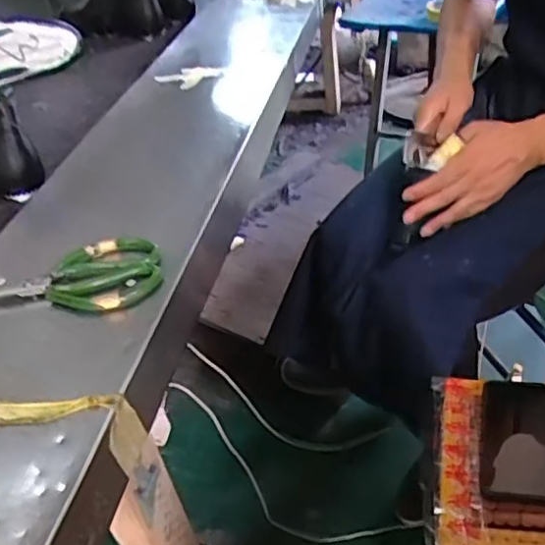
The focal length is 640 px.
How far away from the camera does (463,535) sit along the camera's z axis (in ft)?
1.963

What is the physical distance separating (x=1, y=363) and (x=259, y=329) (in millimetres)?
876

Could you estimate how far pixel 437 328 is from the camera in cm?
81.4

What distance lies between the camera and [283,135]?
2263mm

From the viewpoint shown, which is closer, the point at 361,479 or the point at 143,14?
the point at 361,479

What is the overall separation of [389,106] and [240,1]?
900 mm

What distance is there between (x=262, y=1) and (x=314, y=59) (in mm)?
1211

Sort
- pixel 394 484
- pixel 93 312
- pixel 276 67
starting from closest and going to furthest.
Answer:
pixel 93 312 < pixel 394 484 < pixel 276 67

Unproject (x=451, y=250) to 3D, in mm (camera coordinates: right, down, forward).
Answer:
(229, -27, 809)

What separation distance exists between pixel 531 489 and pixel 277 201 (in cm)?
96.3

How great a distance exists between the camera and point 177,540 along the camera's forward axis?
2.855 feet

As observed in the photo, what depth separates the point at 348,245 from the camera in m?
0.850

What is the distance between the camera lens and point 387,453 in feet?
3.546

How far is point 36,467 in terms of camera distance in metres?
0.453

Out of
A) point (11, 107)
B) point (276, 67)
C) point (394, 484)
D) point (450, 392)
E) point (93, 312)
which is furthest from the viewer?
point (276, 67)

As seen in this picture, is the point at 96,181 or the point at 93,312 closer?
the point at 93,312

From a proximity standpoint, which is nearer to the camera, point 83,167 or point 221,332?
point 83,167

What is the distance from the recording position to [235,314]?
1.464 m

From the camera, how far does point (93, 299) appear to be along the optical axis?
23.83 inches

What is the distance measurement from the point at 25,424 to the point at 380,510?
73.9cm

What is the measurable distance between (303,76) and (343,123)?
25.1 centimetres

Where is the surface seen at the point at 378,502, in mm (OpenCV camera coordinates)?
(183, 397, 1064)

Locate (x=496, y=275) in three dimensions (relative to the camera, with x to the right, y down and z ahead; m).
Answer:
(0.293, 0.003, 0.818)
